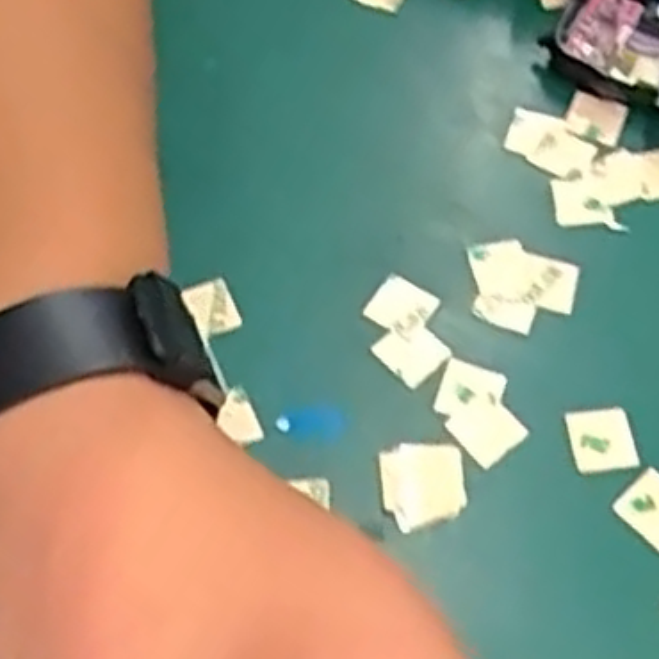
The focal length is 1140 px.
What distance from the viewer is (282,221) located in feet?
1.050

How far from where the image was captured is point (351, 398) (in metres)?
0.293

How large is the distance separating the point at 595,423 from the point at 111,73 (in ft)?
0.479

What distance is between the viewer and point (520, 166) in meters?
0.329

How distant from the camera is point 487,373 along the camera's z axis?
29.4 centimetres

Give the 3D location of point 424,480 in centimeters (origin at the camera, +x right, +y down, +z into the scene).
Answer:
(2.3, 3.7, 28.2)

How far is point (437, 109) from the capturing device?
33.8 centimetres

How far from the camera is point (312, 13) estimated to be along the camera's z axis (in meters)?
0.359

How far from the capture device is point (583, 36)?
339 millimetres

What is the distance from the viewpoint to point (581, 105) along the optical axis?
337 millimetres

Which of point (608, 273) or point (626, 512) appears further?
point (608, 273)

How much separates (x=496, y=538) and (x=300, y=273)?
8.8 cm

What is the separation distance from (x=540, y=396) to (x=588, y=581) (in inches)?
1.89

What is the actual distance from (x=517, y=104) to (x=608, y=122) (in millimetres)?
27

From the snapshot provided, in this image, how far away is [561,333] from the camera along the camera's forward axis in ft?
0.994

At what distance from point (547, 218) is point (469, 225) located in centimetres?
2.2

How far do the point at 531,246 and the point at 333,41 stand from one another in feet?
0.302

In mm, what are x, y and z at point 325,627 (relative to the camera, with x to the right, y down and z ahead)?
(-1, 51, 192)

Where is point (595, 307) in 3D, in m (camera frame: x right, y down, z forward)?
(0.071, -0.006, 0.308)
